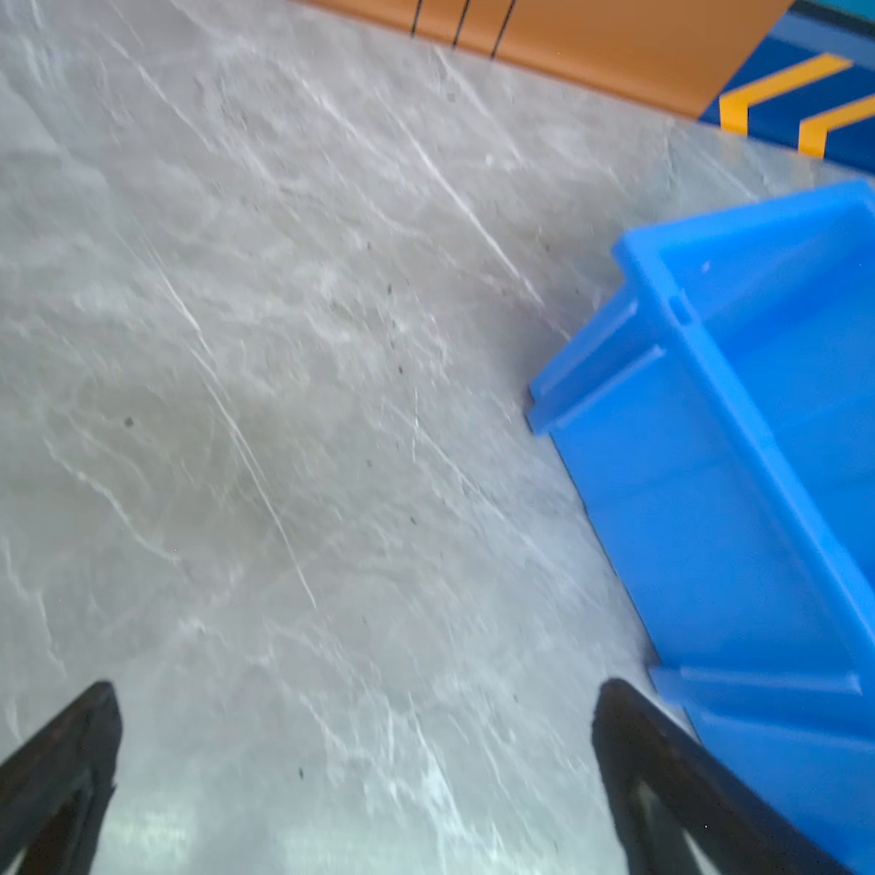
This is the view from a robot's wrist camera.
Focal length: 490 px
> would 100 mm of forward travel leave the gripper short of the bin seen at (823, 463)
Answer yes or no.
yes
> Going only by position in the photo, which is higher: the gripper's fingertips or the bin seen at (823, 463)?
In the photo, the bin seen at (823, 463) appears higher than the gripper's fingertips.
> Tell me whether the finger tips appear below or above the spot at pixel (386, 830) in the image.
In the image, the finger tips are above the spot at pixel (386, 830).
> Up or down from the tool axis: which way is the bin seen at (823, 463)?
In the tool frame, the vertical direction toward the bin seen at (823, 463) is down.
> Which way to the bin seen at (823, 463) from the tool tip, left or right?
In this image, the bin seen at (823, 463) sits on the gripper's right.
